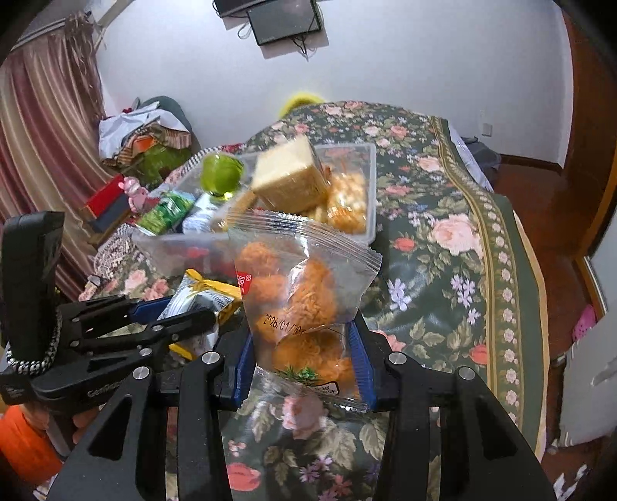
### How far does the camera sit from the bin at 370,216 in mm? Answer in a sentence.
I'd estimate 160 millimetres.

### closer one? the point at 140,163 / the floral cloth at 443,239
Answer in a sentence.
The nearer one is the floral cloth at 443,239.

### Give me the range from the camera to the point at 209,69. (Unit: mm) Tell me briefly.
About 1164 millimetres from the camera.

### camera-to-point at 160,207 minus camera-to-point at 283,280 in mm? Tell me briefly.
About 126 millimetres.

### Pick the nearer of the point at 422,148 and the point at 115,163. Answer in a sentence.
The point at 422,148 is closer.

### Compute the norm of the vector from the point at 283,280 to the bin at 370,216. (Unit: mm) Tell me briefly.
Best guess: 89 millimetres.

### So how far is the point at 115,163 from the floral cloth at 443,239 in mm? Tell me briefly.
Estimated: 1940 millimetres.

